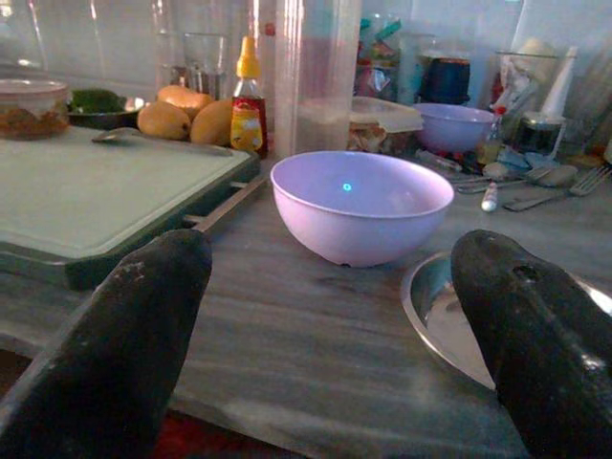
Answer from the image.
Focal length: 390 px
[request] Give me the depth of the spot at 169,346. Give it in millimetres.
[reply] 74 mm
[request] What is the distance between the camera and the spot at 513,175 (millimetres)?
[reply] 522 mm
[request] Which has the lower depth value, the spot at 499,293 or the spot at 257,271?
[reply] the spot at 499,293
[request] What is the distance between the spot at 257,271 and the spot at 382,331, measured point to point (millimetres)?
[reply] 104 mm
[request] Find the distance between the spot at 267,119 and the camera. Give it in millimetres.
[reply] 511 mm
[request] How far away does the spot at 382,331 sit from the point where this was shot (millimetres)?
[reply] 241 mm
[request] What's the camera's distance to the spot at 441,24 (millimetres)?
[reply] 685 mm
